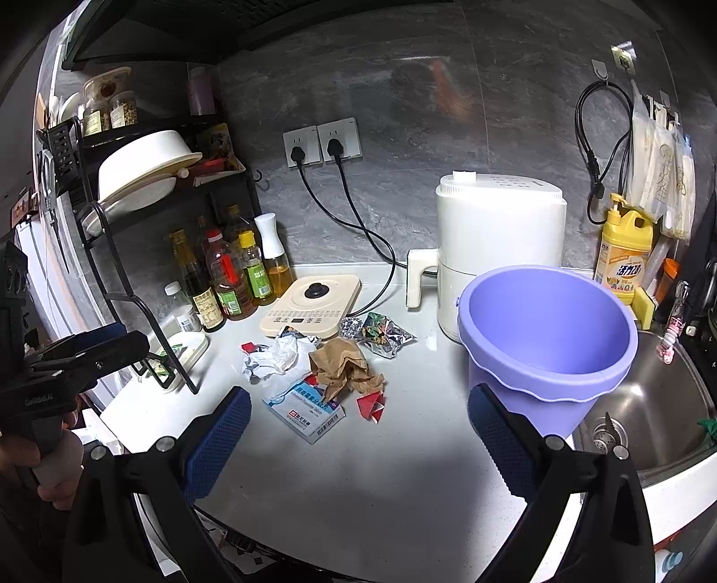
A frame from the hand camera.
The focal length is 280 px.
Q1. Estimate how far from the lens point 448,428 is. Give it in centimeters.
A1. 31.7 cm

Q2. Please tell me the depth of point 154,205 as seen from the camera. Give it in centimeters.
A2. 35.2 cm

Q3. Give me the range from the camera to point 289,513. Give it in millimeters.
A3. 242 mm

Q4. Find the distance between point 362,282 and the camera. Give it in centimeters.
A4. 66.9 cm

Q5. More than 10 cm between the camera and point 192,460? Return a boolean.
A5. false

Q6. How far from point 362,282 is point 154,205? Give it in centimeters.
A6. 49.1 cm

